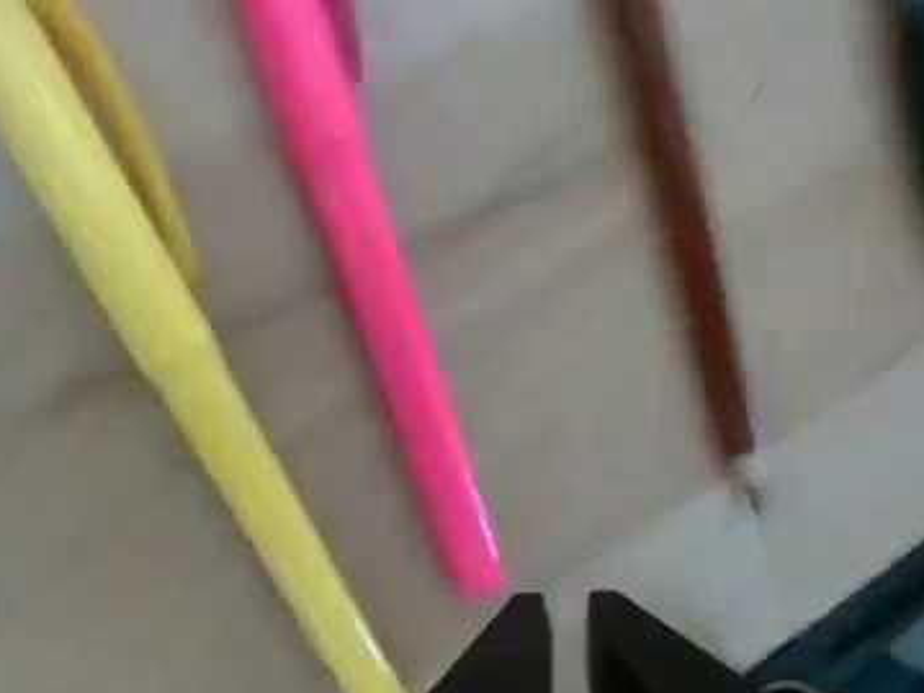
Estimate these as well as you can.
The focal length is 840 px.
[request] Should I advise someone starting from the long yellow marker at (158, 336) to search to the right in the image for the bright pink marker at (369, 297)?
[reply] Yes
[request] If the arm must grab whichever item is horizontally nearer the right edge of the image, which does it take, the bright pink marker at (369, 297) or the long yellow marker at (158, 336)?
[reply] The bright pink marker
